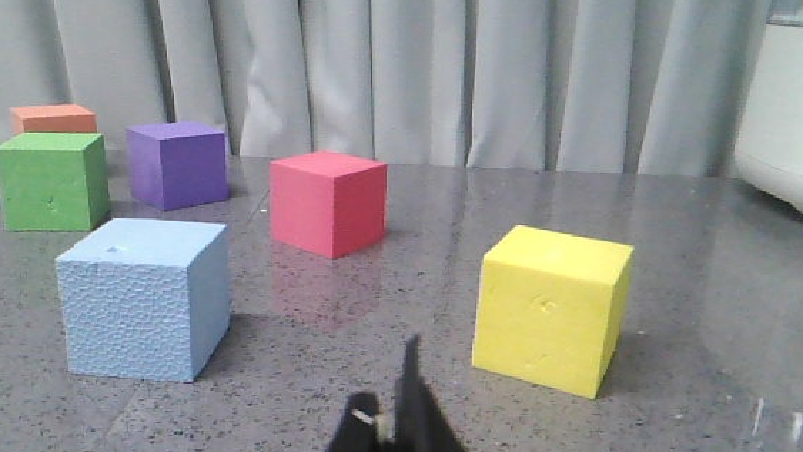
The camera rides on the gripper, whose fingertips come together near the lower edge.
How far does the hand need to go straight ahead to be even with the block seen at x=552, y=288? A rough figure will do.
about 200 millimetres
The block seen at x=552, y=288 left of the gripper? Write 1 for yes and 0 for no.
0
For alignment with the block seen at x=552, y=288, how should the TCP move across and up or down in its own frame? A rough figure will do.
right 76 millimetres, then down 60 millimetres
